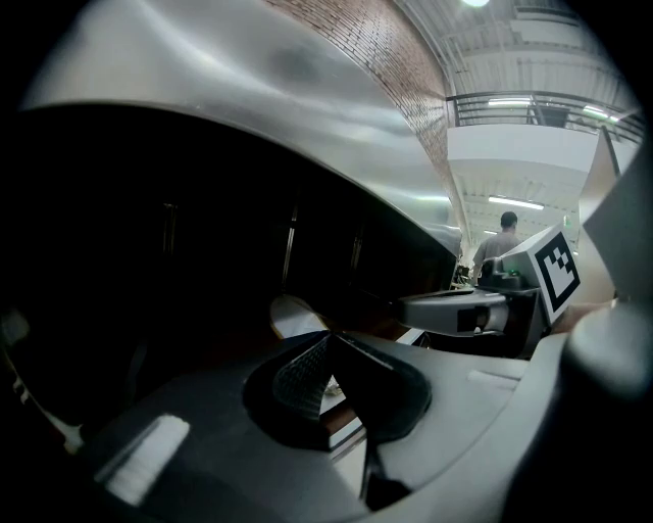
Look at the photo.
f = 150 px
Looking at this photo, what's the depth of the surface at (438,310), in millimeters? 117 mm
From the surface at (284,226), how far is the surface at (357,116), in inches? 17.4 in
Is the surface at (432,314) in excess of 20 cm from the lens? no
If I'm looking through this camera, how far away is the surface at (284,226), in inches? 19.2 in
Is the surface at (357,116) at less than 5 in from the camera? yes
